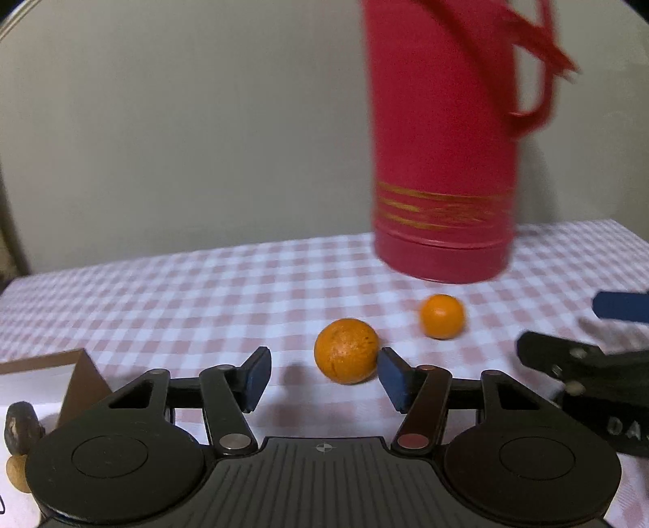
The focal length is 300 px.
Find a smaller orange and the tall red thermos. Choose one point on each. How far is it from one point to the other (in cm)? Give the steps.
Smaller orange: pixel (441, 315), depth ≈ 18.0 cm
Tall red thermos: pixel (441, 161), depth ≈ 20.4 cm
Gap across the image ≈ 11.2 cm
Depth gap = 20.4 - 18.0 = 2.4 cm
Distance = sqrt(gap across the image^2 + depth gap^2) = sqrt(11.2^2 + 2.4^2) = 11.5 cm
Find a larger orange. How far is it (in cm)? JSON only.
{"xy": [346, 349], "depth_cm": 14.8}
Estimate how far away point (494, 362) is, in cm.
16.7
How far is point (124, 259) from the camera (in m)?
0.41
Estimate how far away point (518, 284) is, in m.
0.23
